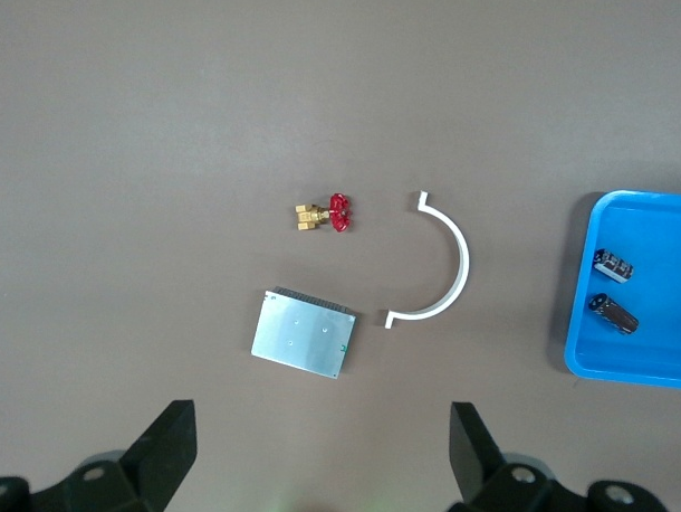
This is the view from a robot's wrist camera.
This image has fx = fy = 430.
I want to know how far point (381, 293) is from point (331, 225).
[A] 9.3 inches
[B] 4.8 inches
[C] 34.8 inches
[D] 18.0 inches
[B] 4.8 inches

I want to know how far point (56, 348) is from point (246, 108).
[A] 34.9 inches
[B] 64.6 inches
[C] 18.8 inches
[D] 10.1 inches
[C] 18.8 inches

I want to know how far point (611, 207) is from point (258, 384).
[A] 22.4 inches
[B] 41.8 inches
[A] 22.4 inches

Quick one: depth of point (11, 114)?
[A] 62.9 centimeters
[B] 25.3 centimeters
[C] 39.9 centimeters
[A] 62.9 centimeters

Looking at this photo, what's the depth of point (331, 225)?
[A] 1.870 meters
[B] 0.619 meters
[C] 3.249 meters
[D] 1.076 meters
[B] 0.619 meters

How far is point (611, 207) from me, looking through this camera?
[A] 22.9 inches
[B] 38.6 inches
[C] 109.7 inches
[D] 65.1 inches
[A] 22.9 inches

